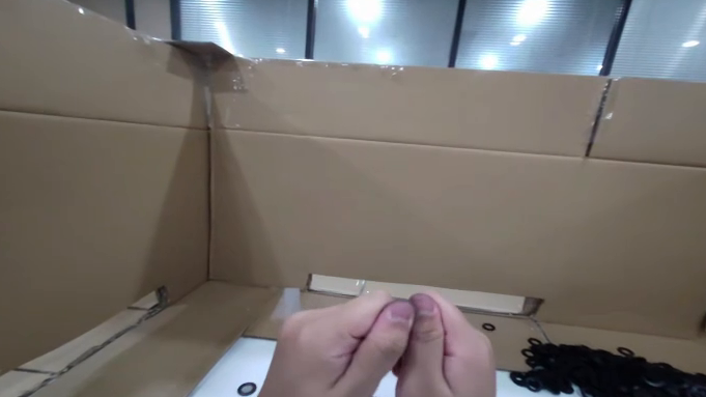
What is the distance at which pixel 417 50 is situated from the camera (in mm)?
2644

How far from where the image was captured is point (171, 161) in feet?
2.01

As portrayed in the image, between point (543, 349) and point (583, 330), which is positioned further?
point (583, 330)

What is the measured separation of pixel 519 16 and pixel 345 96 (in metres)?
3.24

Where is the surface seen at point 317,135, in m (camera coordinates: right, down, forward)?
(-0.065, -0.158, 0.635)

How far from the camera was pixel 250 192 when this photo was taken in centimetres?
70.7

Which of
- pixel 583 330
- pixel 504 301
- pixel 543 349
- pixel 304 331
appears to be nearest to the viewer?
pixel 304 331

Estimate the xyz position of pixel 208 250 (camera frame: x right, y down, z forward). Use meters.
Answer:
(-0.327, 0.159, 0.771)

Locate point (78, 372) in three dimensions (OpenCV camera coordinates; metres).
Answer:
(-0.383, 0.328, 0.485)

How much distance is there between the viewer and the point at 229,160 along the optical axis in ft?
2.28

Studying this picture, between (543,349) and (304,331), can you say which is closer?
(304,331)

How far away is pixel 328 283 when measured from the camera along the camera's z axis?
2.458 feet

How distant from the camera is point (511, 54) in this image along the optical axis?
9.986 ft

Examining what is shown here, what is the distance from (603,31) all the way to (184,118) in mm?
2809

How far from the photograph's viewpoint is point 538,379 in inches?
18.81

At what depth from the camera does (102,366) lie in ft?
1.64

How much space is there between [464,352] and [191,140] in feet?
2.18

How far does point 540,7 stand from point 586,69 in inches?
30.77

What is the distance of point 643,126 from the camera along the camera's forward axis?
53.2 cm

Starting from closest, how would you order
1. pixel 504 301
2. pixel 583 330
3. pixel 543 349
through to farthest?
pixel 543 349, pixel 583 330, pixel 504 301

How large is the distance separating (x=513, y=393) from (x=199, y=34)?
3625 mm

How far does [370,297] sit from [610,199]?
62.3cm

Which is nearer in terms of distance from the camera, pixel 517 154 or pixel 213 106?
pixel 517 154
